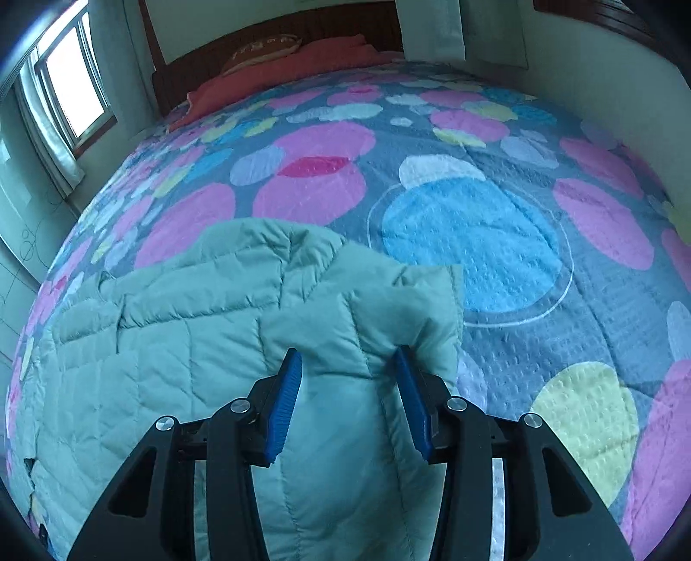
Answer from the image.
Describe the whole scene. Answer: A bedroom is seen from a gripper with two dark fingers, held over a bed with a patterned cover. A pale green quilted garment is spread out in front of the gripper, and reddish pillows lie at the far end. There is a bright window with curtains on the left.
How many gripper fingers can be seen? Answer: Two
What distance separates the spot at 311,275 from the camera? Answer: 16.8cm.
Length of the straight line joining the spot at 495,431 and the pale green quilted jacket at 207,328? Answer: 17.1cm.
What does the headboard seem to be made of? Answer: Dark brown wood
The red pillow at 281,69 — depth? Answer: 76.6cm.
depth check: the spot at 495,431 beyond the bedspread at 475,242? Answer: No.
